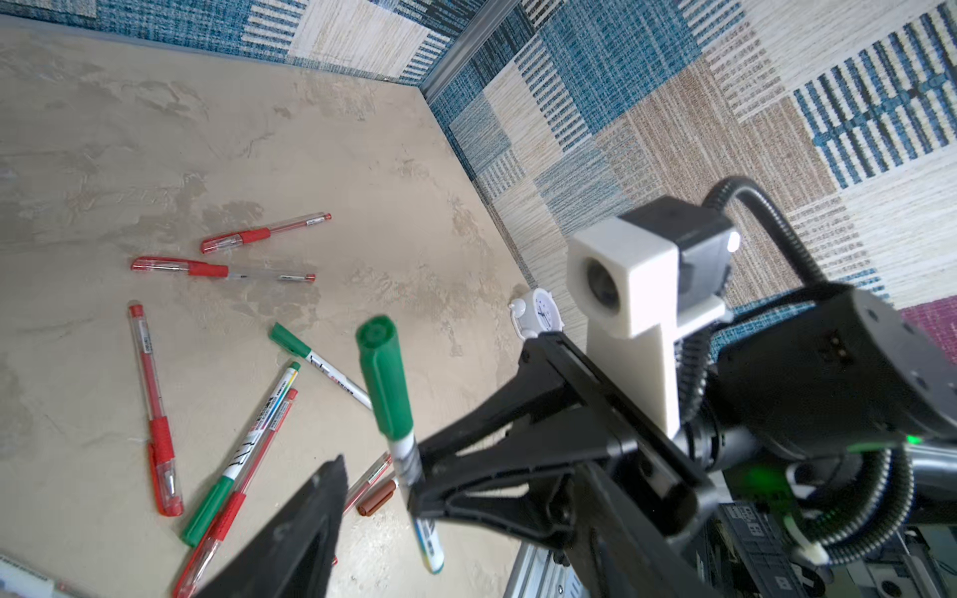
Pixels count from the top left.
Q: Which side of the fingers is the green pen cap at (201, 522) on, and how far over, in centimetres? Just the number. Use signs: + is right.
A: -18.8
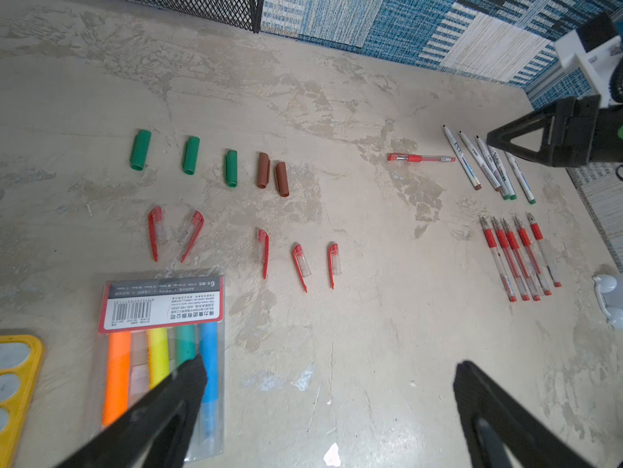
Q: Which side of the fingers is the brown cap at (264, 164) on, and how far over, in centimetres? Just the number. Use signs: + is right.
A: -8.2
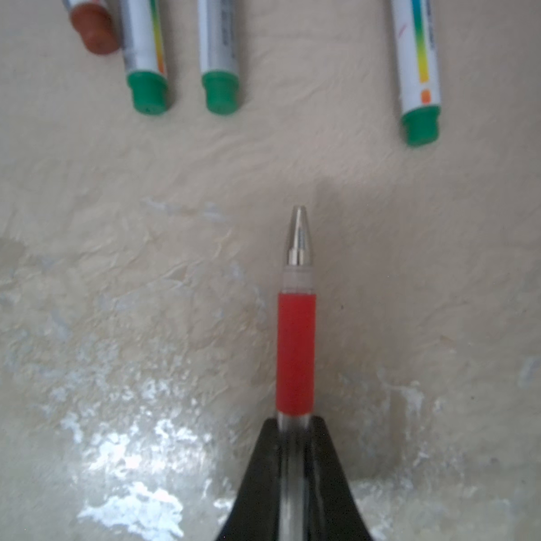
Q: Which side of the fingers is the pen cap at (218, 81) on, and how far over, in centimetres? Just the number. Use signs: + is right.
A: -2.2
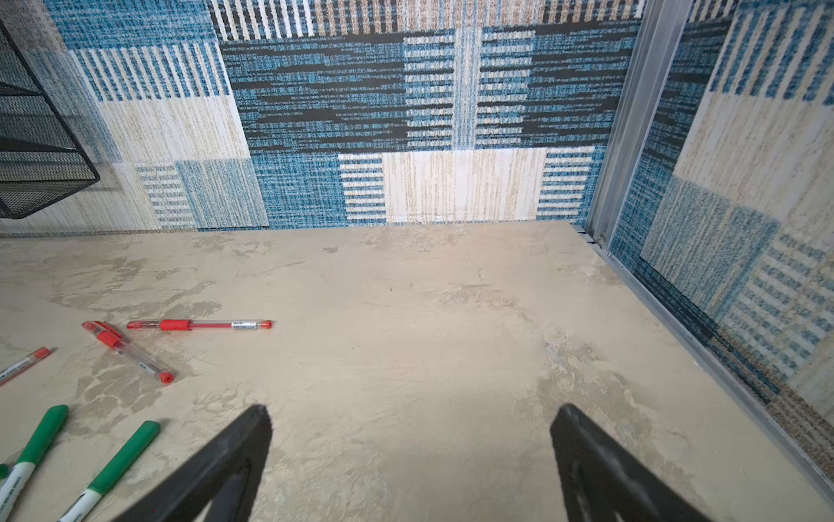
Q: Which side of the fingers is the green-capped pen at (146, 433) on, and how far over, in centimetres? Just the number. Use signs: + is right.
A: -19.7
